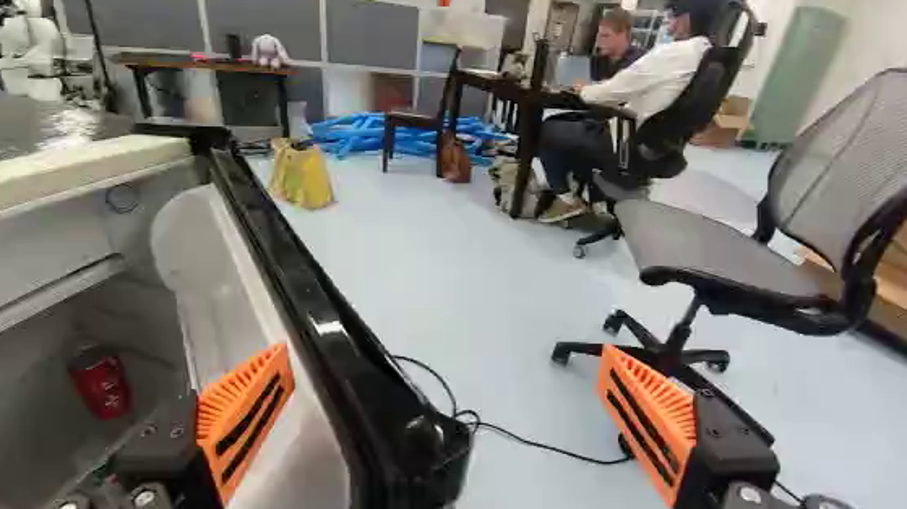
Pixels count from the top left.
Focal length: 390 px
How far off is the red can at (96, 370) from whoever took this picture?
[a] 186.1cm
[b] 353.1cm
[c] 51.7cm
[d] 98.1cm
[c] 51.7cm
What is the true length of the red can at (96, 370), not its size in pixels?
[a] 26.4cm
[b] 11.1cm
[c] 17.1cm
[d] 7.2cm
[b] 11.1cm
